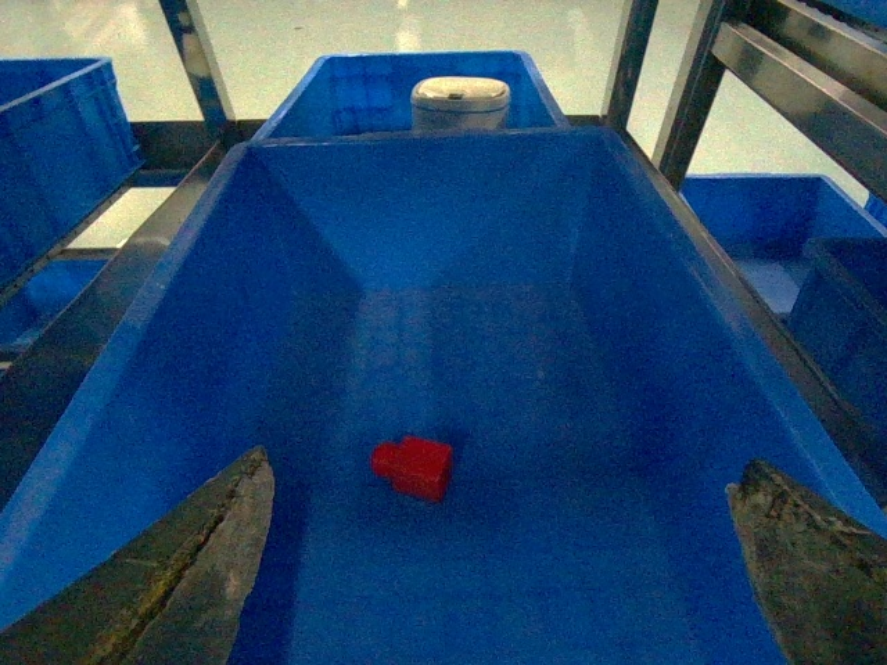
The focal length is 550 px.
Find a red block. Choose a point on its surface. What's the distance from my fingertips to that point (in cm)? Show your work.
Where the fingertips would meet: at (503, 467), depth ≈ 10.1 cm
Red block: at (413, 467), depth ≈ 40.2 cm
Ahead = object depth - fingertip depth = 40.2 - 10.1 = 30.1 cm
Right of the fingertips ≈ -3.8 cm
Down from the fingertips ≈ 6.8 cm
Total distance = √(ahead² + right² + down²) = √(30.1² + (-3.8)² + 6.8²) = 31.1 cm
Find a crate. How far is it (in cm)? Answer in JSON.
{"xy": [334, 90], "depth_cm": 89.0}
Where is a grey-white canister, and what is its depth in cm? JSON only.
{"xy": [460, 101], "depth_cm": 72.8}
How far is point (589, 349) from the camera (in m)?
0.546
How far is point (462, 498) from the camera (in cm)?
41.9
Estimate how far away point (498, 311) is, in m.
0.593
